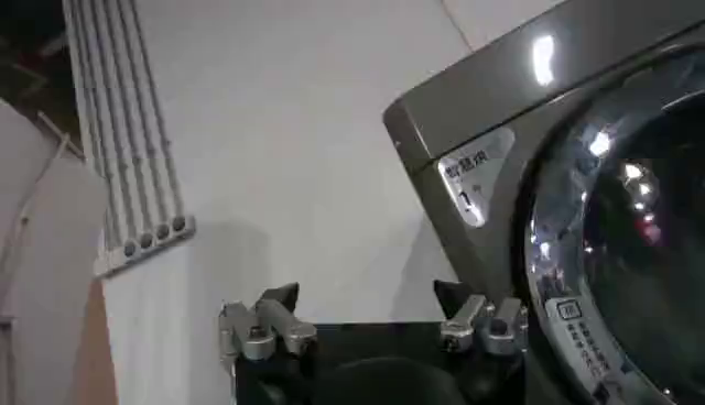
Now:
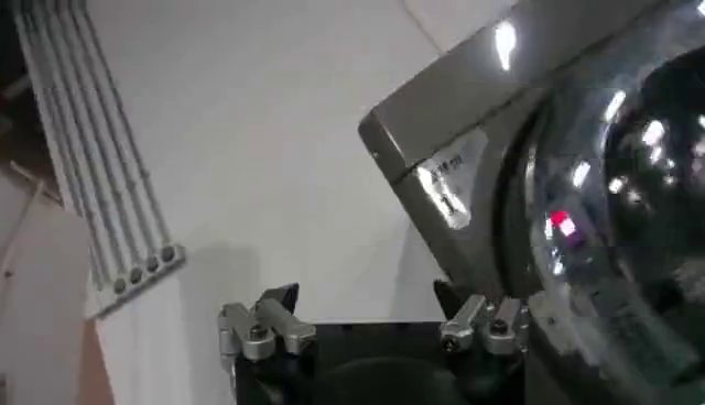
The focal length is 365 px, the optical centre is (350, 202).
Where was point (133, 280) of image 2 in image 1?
[143, 244]
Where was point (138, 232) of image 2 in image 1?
[153, 199]
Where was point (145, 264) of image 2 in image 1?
[156, 231]
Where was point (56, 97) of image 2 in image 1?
[90, 59]
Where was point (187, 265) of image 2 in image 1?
[196, 237]
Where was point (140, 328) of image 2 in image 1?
[144, 293]
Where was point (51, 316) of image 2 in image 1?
[62, 268]
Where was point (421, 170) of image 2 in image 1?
[443, 163]
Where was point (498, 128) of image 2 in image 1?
[527, 128]
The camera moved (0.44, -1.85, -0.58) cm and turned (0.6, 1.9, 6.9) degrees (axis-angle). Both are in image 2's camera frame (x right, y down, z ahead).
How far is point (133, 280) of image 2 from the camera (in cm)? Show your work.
Match in image 1: (143, 244)
Lens distortion: small
With the camera's turn undone = (143, 244) rotated by (-0.6, -1.9, -6.9) degrees = (133, 275)
Disparity in y = 275 - 280 = -5 px, too small to triangulate
Depth ~ 160.7 cm
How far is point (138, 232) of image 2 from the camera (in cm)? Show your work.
Match in image 1: (153, 199)
Lens distortion: small
With the camera's turn undone = (153, 199) rotated by (-0.6, -1.9, -6.9) degrees = (138, 228)
Disparity in y = 228 - 232 = -4 px, too small to triangulate
Depth ~ 168.3 cm
